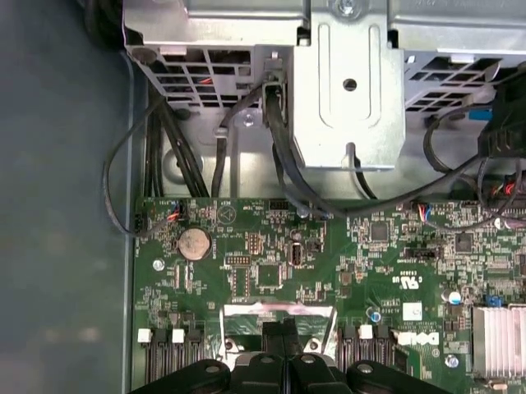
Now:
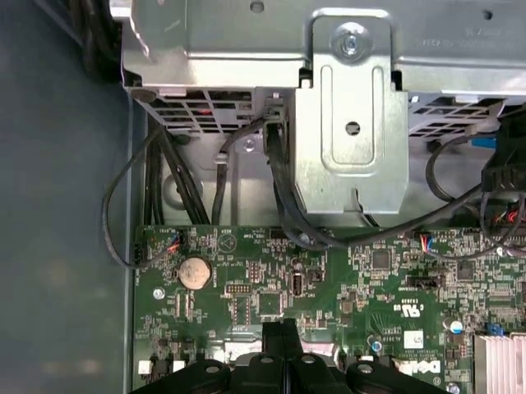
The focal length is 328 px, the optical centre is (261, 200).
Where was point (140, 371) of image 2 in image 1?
[139, 339]
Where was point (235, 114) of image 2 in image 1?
[234, 82]
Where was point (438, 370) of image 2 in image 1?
[437, 342]
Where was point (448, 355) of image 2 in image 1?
[447, 327]
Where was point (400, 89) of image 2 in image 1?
[397, 47]
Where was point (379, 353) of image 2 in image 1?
[378, 323]
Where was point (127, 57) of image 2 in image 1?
[129, 16]
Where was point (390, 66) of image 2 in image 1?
[387, 25]
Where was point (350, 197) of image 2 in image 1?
[347, 152]
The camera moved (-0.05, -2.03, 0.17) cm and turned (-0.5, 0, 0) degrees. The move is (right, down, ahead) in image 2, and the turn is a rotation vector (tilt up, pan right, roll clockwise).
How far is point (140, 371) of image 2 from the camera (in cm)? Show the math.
In image 1: (139, 339)
Lens distortion: small
Without the rotation = (139, 339) rotated by (0.5, 0, 0) degrees = (139, 336)
Disparity in y = 336 - 371 = -35 px
Pixels from centre = 336 - 200 = 136 px
Depth = (focal length * move down - pixels from centre * move ahead) / disparity = (328 * (-2.03) - 136 * 0.17) / (-35) = (-665.84 - 23.12) / (-35) = -688.96 / (-35) = 19.7 cm
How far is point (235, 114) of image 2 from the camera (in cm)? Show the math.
In image 1: (234, 82)
Lens distortion: small
Without the rotation = (234, 82) rotated by (0.5, 0, 0) degrees = (234, 79)
Disparity in y = 79 - 114 = -35 px
Pixels from centre = 79 - 200 = -121 px
Depth = (focal length * move down - pixels from centre * move ahead) / disparity = (328 * (-2.03) - (-121) * 0.17) / (-35) = (-665.84 - (-20.57)) / (-35) = -645.27 / (-35) = 18.4 cm
